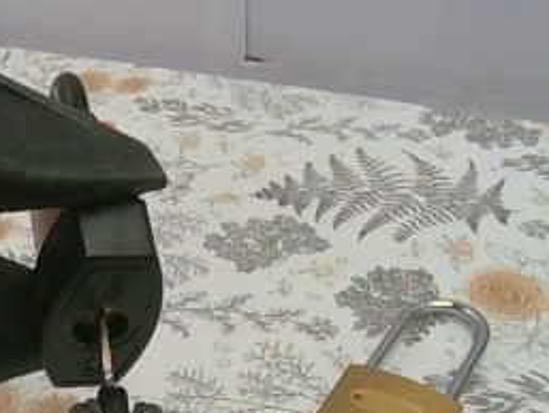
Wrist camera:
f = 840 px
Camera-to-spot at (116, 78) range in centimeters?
70.4 centimetres
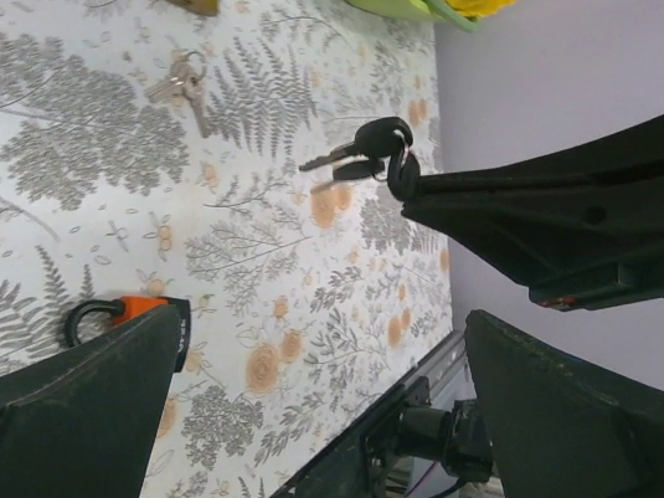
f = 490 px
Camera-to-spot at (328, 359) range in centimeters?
48.3 centimetres
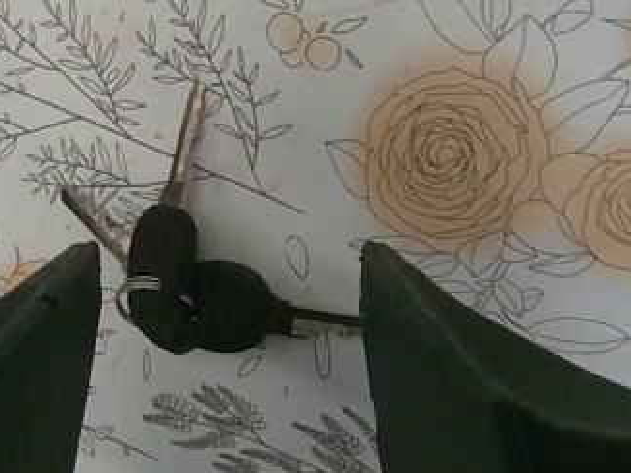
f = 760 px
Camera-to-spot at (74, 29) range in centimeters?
18.9 centimetres
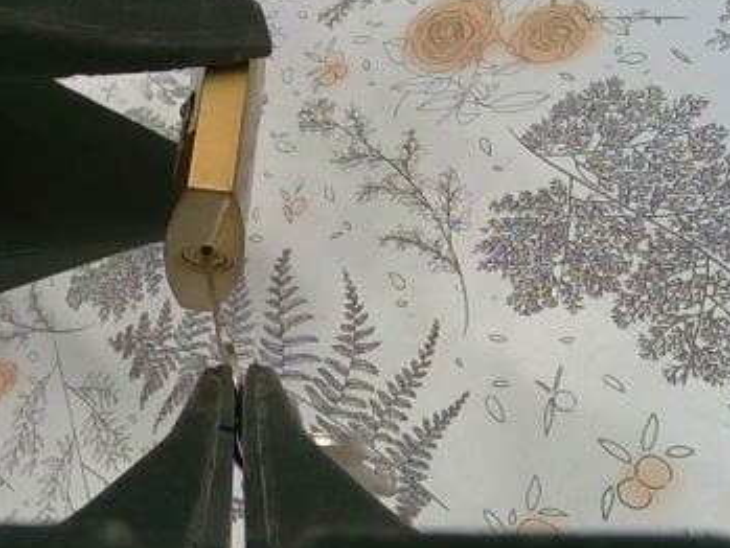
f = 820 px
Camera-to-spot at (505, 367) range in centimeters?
26.9 centimetres
